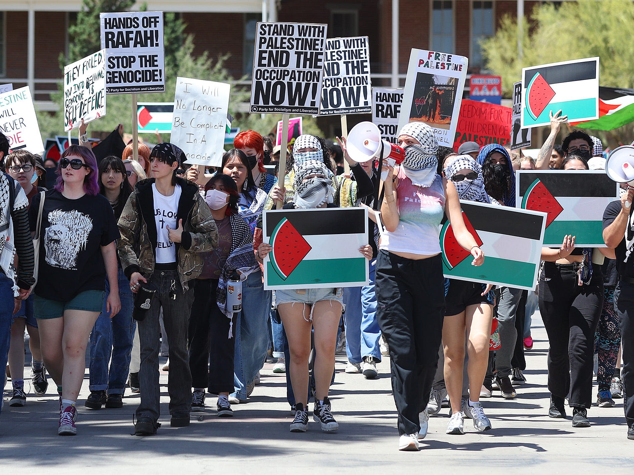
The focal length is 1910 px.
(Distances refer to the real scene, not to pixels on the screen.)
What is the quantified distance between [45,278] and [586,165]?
528cm

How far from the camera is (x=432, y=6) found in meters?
69.1

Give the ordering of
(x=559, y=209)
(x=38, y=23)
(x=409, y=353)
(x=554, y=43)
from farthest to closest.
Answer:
1. (x=38, y=23)
2. (x=554, y=43)
3. (x=559, y=209)
4. (x=409, y=353)

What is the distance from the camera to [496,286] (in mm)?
14357

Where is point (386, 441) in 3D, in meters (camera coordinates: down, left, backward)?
(1.40, -0.48, -13.02)

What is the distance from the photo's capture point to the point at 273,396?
16636 millimetres

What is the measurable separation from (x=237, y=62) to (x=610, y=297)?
56.6 metres

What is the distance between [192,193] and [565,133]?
138 ft

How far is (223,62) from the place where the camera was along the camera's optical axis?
71.4m

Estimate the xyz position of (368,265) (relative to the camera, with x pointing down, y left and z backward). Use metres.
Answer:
(0.28, -0.51, -18.89)

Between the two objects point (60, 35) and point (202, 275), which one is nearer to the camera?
point (202, 275)

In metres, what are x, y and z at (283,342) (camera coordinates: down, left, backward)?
(0.90, 0.29, -16.28)

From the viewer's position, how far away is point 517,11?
65270mm

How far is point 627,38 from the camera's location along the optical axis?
171 feet

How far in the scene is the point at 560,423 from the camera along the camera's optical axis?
1445cm

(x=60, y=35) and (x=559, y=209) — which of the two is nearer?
(x=559, y=209)

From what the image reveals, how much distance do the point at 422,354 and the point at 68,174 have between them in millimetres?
2803

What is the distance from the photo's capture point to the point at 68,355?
514 inches

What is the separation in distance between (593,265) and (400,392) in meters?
2.58

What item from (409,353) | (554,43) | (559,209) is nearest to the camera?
(409,353)

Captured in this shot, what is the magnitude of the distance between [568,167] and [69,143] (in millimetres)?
5689

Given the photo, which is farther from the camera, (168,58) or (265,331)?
(168,58)

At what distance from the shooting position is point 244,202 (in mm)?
16007
